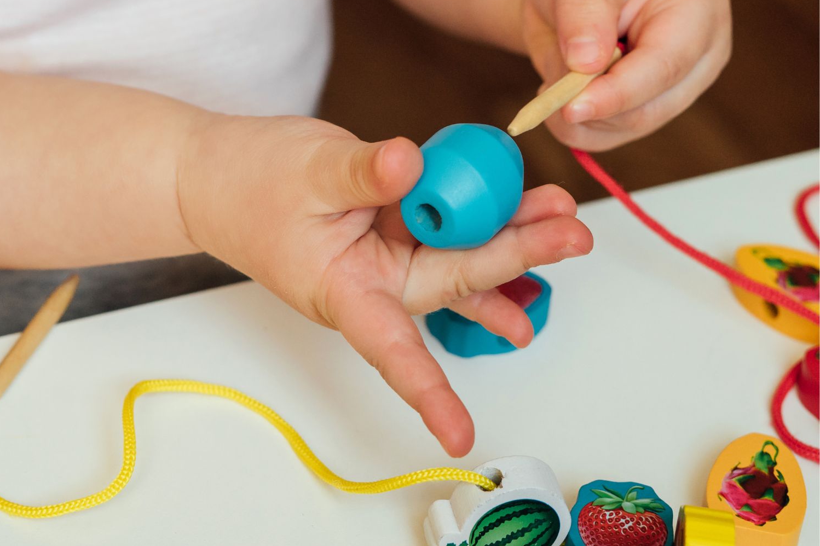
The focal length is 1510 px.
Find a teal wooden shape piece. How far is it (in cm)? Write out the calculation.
Pixel: (478, 334)
Edges: (440, 343), (549, 292)
Size in pixels = sqrt((549 - 440)^2 + (343 - 292)^2) = 120 px
True size ≈ 2.8 cm
Depth = focal length * true size / size in pixels = 1510 * 2.8 / 120 = 35.2 cm
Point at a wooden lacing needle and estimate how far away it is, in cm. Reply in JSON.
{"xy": [29, 338], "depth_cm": 34.6}
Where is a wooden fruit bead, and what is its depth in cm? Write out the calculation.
Pixel: (464, 186)
Edges: (426, 244), (502, 131)
Size in pixels = sqrt((502 - 426)^2 + (244 - 131)^2) = 136 px
True size ≈ 2.8 cm
Depth = focal length * true size / size in pixels = 1510 * 2.8 / 136 = 31.1 cm
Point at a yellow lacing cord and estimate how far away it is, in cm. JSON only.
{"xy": [130, 453], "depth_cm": 32.1}
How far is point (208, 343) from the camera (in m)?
0.35
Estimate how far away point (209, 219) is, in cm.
33.9
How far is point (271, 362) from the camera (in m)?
0.35
